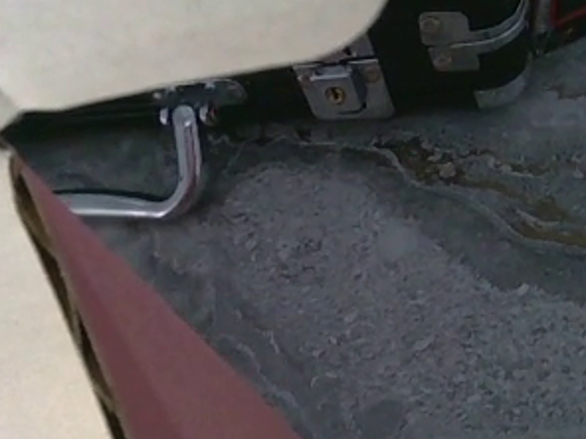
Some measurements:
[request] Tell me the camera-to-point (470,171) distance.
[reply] 23.4 centimetres
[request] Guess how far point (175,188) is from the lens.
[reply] 25.5 centimetres
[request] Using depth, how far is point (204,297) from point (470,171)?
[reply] 9.0 centimetres
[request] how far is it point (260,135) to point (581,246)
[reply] 11.8 centimetres
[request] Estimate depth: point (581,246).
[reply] 20.6 centimetres
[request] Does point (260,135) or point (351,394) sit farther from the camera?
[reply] point (260,135)
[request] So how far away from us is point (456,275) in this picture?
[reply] 21.4 centimetres
